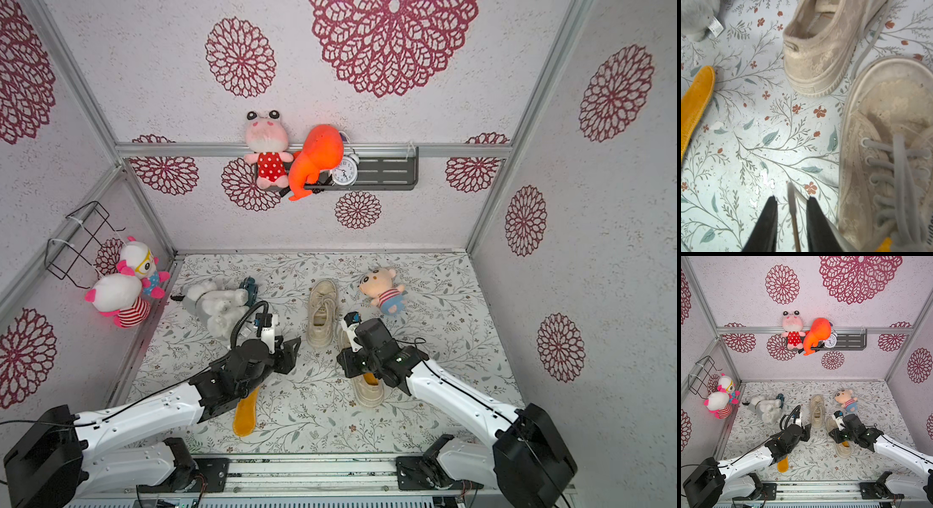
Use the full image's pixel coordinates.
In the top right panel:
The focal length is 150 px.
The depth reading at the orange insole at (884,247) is 10 centimeters.
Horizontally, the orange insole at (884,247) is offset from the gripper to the right.
